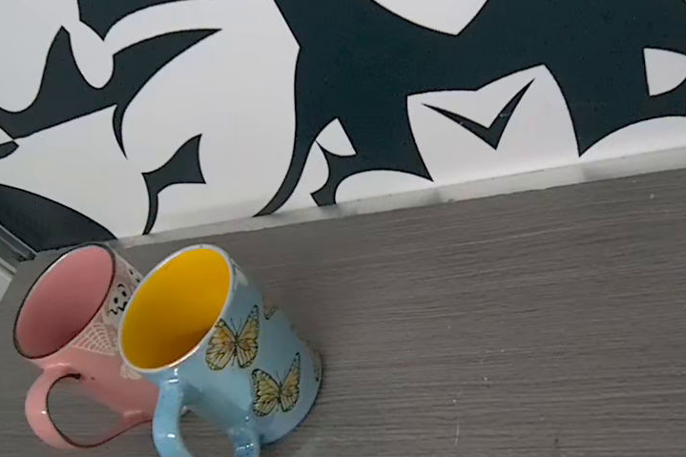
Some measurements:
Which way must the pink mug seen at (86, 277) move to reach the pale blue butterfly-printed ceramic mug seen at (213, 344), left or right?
right
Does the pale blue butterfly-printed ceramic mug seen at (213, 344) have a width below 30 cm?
yes
